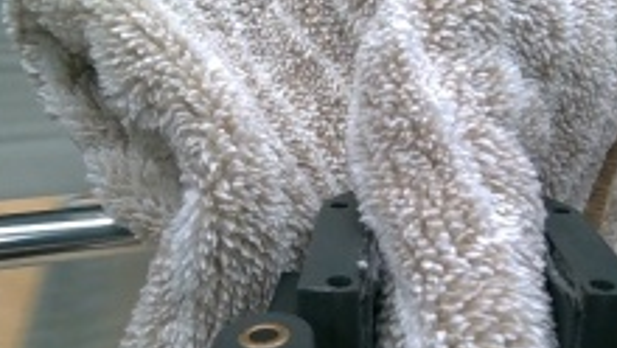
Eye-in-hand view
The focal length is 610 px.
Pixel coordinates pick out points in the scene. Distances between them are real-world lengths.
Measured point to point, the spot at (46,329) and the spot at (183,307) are 0.35 metres apart.
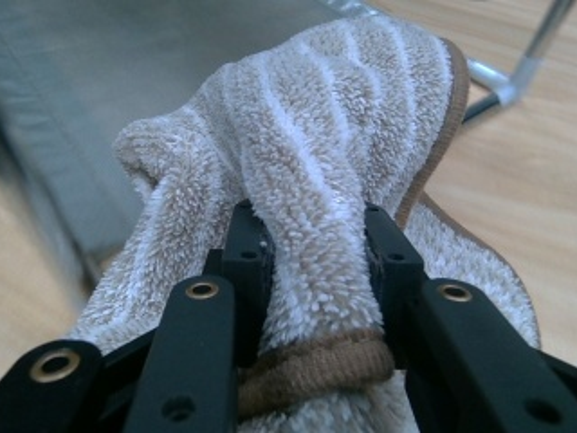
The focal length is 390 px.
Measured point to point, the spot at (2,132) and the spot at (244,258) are 0.18 metres apart.
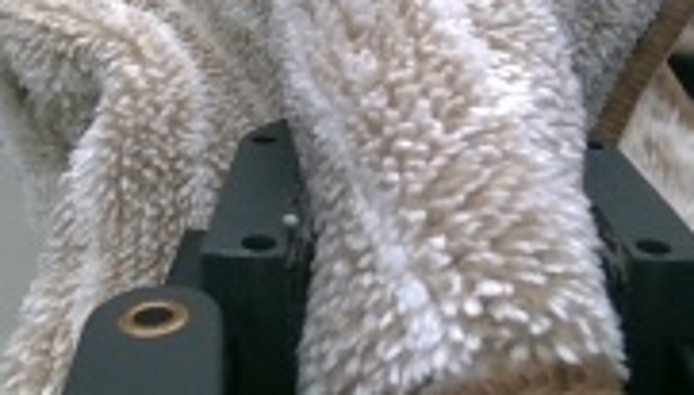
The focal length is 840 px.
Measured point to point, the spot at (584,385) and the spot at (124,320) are 0.04 metres apart.
